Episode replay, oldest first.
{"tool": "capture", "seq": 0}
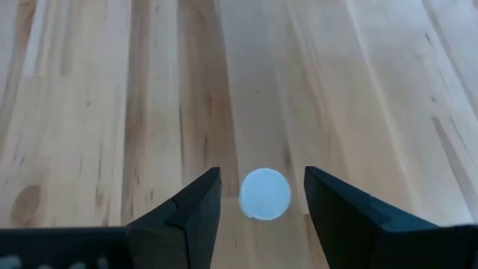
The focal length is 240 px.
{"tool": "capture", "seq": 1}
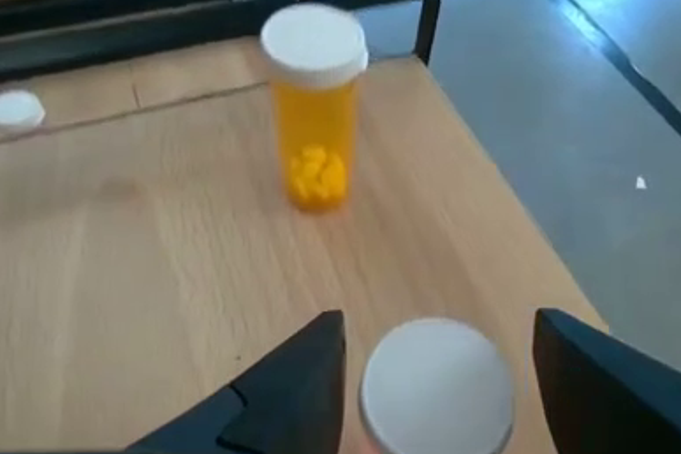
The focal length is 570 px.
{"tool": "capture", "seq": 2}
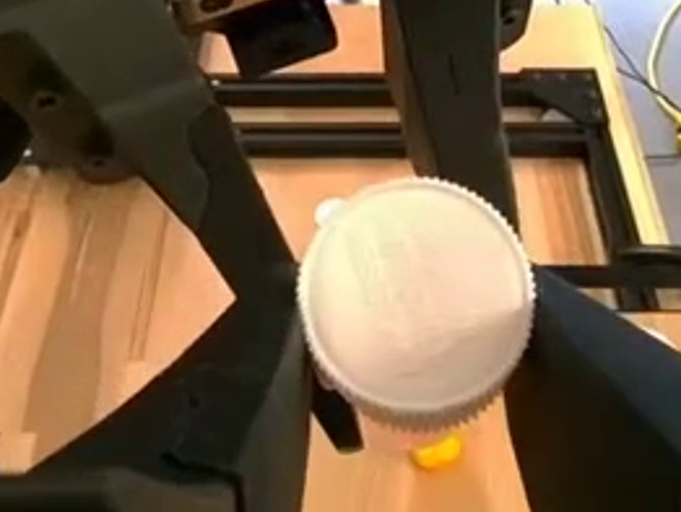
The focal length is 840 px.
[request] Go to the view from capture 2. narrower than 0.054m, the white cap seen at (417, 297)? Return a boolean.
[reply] True
